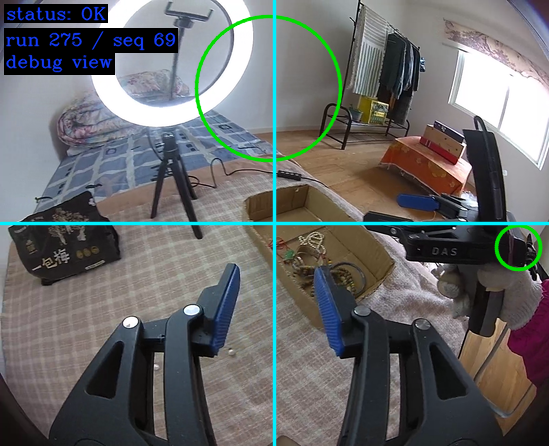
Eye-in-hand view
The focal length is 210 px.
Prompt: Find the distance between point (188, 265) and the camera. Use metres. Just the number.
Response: 0.34

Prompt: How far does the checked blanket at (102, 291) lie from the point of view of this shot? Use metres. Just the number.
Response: 0.26

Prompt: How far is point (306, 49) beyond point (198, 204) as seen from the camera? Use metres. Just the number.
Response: 1.02

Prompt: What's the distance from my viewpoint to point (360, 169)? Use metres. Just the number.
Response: 1.51

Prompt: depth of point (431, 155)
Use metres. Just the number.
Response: 1.28

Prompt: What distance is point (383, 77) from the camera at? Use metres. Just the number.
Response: 1.62

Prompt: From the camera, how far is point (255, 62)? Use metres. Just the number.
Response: 1.39

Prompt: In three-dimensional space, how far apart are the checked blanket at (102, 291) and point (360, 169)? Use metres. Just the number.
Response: 1.65

